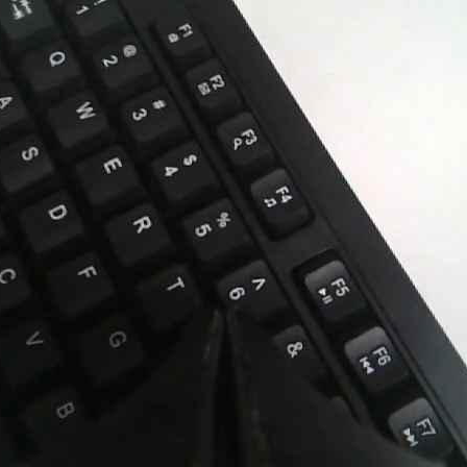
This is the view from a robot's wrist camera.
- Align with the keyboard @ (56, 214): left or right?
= left
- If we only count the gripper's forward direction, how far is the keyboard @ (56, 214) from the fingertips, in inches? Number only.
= 1.3
